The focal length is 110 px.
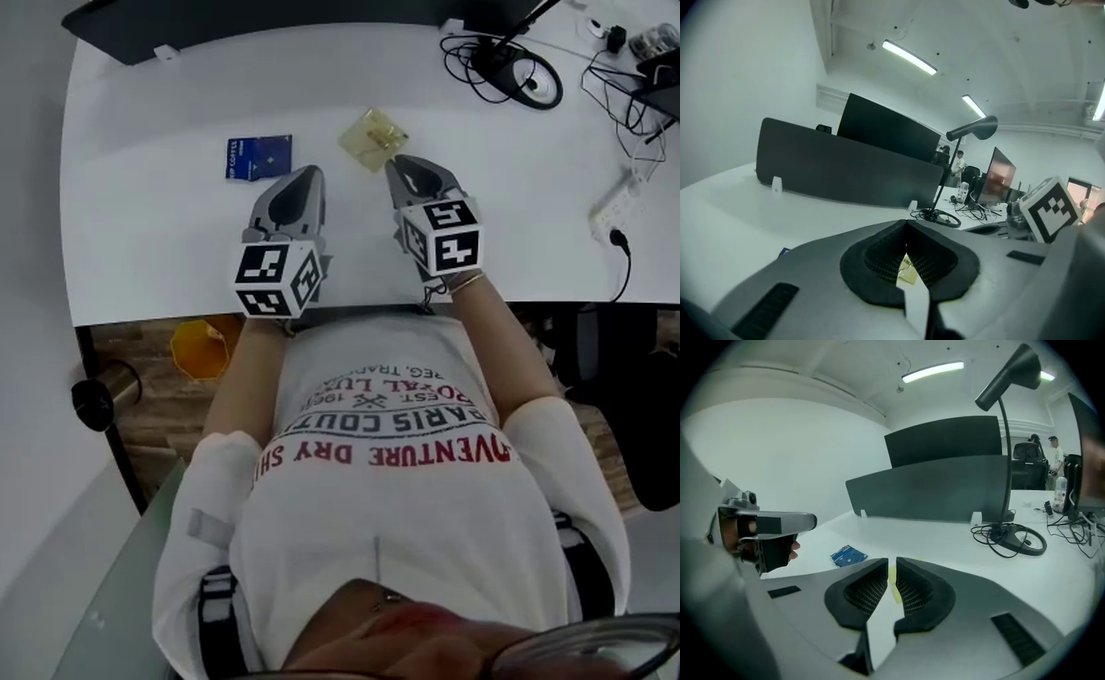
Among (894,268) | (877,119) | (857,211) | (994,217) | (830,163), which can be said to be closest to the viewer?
(894,268)

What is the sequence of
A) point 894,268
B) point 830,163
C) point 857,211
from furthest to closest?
point 857,211
point 830,163
point 894,268

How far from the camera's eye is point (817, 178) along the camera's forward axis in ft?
1.262

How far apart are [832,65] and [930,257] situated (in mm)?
4020

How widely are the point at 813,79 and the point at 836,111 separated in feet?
3.601

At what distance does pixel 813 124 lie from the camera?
9.235 ft

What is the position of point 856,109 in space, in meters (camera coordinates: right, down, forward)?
(-0.175, -0.287, 0.499)

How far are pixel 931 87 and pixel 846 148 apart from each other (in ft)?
12.528

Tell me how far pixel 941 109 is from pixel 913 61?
218.6 centimetres

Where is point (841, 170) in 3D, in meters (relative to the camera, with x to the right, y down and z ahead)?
(-0.186, 0.004, 0.407)

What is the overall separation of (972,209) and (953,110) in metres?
4.102

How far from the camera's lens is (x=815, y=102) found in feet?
7.936

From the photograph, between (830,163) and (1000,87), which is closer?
(830,163)

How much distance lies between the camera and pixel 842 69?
7.853 feet

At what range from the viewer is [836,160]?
0.393 metres

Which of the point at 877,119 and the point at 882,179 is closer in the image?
the point at 882,179

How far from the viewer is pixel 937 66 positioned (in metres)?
2.102

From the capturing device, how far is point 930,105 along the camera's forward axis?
3.308 metres

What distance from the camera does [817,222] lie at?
0.299 meters

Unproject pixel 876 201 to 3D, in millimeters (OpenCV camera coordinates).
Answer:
(-72, 133, 485)

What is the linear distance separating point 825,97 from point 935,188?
11.922 feet

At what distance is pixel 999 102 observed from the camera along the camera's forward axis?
224.9cm
